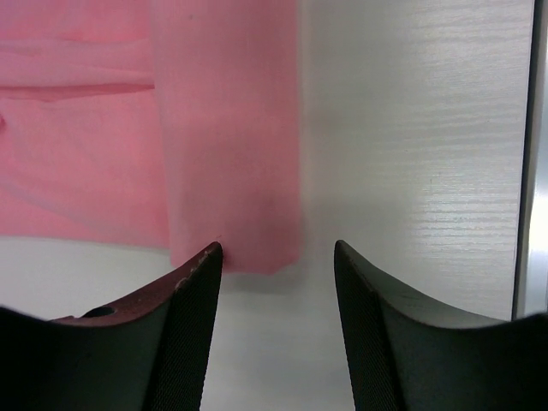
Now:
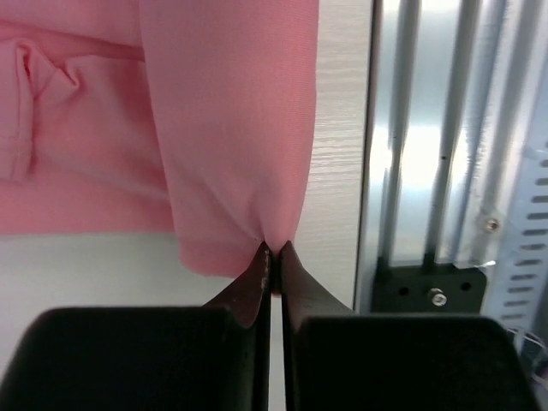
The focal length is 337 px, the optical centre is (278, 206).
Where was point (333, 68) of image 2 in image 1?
[479, 74]
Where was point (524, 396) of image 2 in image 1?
on the gripper
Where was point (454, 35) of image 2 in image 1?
out of view
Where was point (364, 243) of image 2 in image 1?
[523, 300]
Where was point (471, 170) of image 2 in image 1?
out of view
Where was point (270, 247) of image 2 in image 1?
on the gripper
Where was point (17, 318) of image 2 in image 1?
hidden
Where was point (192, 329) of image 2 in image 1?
on the gripper
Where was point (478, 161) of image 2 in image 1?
out of view
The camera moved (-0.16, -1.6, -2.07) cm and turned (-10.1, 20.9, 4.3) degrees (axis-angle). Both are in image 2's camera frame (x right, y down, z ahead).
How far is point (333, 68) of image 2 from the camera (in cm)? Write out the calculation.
Same point in image 1: (479, 74)
Lens distortion: small
With the camera's turn undone = (479, 74) rotated by (10.1, -20.9, -4.3) degrees = (335, 13)
Parallax in y = 13 - 68 = -55 px
Pixels from centre = 13 - 206 = -193 px
Depth = (focal length · move down - pixels from centre · move ahead) / parallax = (337 · (-1.6) - (-193) · (-2.07)) / (-55) = (-539.2 - 399.51) / (-55) = -938.71 / (-55) = 17.1 cm
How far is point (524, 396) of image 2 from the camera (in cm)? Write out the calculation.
Same point in image 1: it moves with the camera, so can't triangulate
Depth ≈ 2.9 cm
